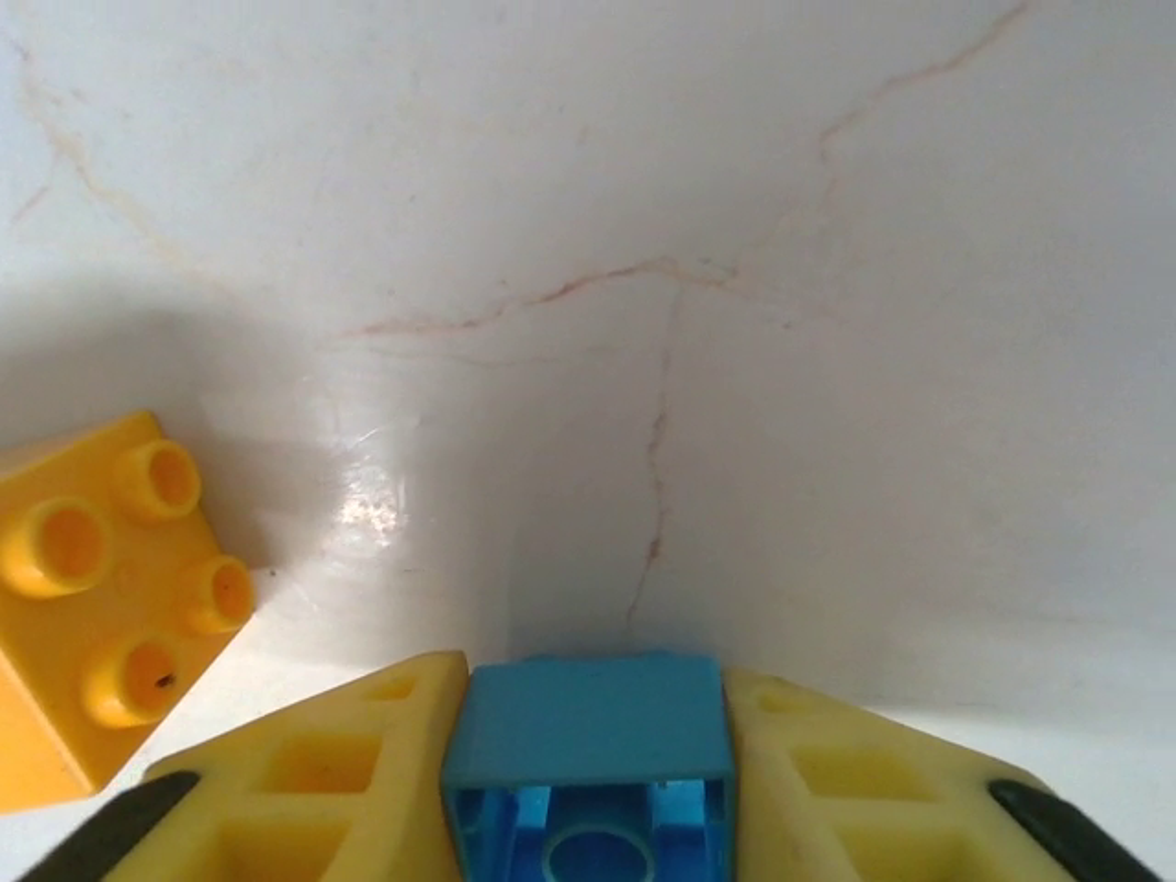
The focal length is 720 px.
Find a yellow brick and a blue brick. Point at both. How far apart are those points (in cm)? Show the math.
Yellow brick: at (111, 607), depth ≈ 7.5 cm
Blue brick: at (588, 745), depth ≈ 7.6 cm
Offset in the image plane ≈ 5.2 cm
Depth offset = 7.6 - 7.5 = 0.1 cm
Total distance = sqrt(offset in the image plane^2 + depth offset^2) = sqrt(5.2^2 + 0.1^2) = 5.2 cm
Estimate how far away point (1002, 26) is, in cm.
6.9
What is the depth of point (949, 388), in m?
0.08
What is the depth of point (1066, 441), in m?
0.08
